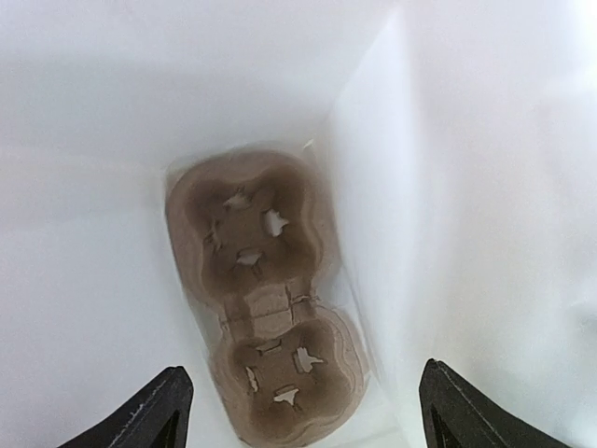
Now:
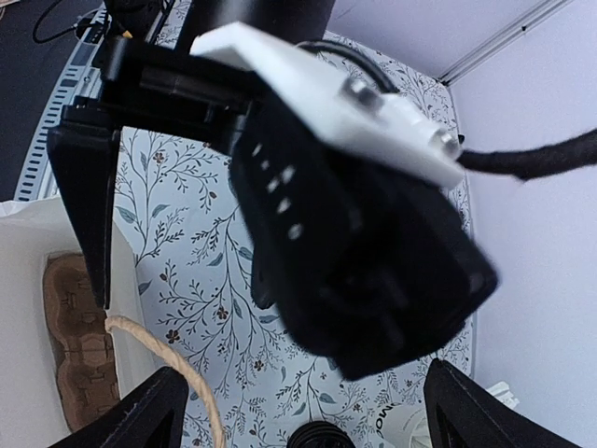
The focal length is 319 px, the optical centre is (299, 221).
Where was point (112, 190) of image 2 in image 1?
moved
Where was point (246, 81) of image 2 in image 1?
moved
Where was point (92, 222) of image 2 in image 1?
moved
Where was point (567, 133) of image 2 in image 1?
out of view
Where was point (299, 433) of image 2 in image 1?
out of view
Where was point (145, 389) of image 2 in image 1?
on the gripper
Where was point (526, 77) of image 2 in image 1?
out of view
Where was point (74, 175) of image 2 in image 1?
moved
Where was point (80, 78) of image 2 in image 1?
out of view
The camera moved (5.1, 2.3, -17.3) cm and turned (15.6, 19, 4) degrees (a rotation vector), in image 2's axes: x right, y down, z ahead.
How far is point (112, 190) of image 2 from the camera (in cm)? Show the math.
In image 1: it moved, so can't triangulate
Depth by eye ≈ 8.6 cm
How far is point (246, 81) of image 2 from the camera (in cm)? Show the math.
In image 1: it moved, so can't triangulate
Depth by eye ≈ 9.0 cm
